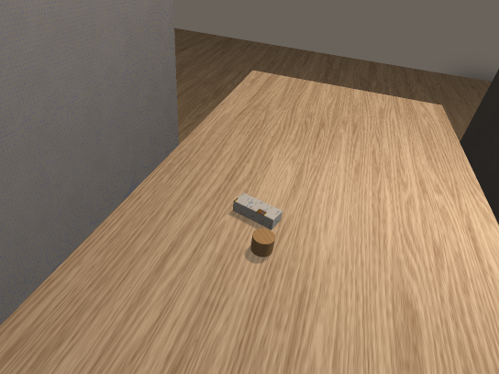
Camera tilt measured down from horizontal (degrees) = 36°
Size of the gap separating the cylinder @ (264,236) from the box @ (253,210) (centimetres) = 2.8 centimeters
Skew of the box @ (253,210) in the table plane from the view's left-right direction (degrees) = 33°
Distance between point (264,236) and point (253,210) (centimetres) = 6.5 centimeters
